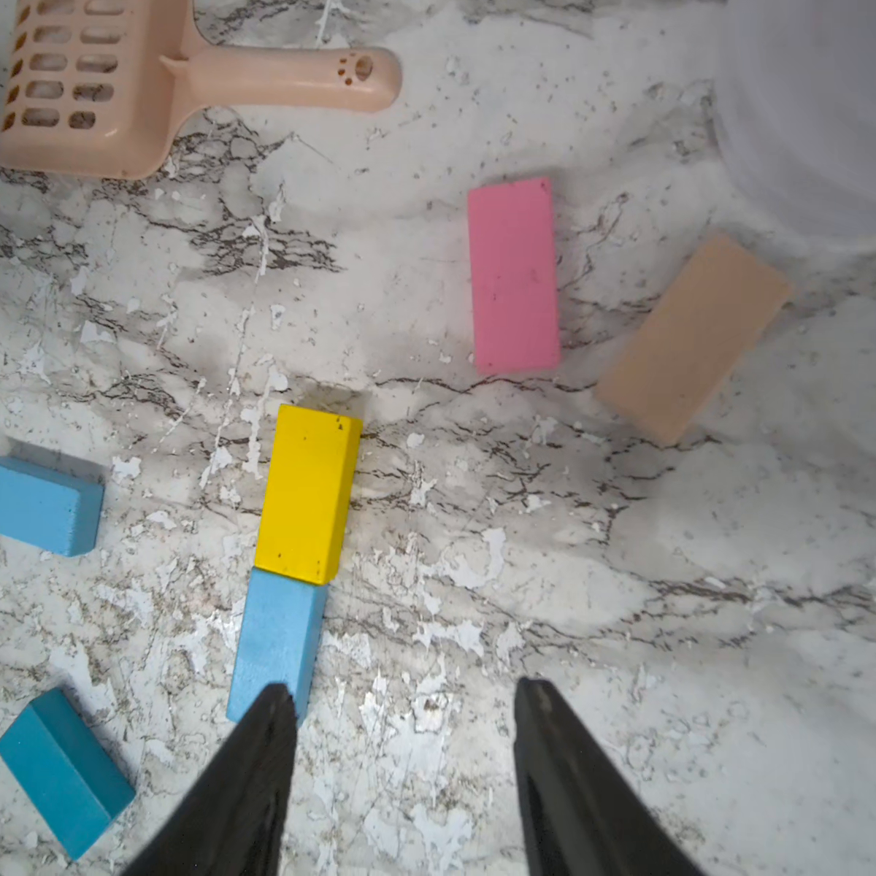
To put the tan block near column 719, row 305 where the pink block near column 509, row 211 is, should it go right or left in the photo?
Left
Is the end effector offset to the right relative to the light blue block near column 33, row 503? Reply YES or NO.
YES
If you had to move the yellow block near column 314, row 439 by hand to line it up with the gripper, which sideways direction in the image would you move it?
Right
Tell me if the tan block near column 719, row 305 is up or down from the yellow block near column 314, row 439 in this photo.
Up
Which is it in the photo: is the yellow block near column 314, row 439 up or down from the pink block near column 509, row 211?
Down
